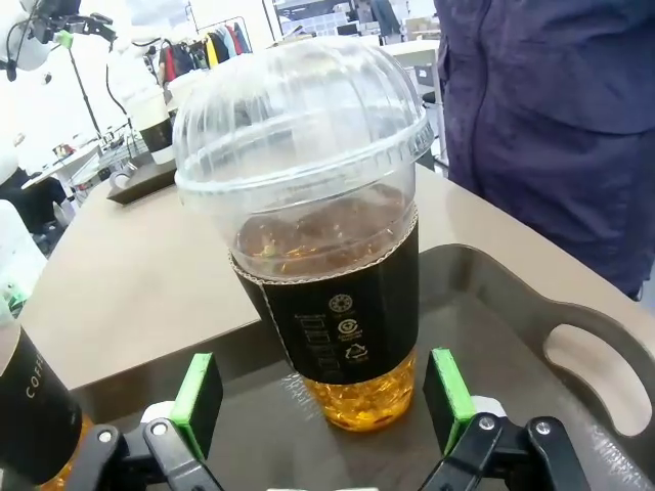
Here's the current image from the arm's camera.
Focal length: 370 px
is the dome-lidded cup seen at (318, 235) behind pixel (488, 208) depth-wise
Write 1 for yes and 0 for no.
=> 0
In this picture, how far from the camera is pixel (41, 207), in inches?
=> 93.4in
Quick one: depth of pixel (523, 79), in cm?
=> 32.4cm
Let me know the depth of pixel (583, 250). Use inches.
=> 14.3in
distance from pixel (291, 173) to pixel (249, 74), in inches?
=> 1.2in
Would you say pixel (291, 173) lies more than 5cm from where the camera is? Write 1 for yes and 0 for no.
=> 1
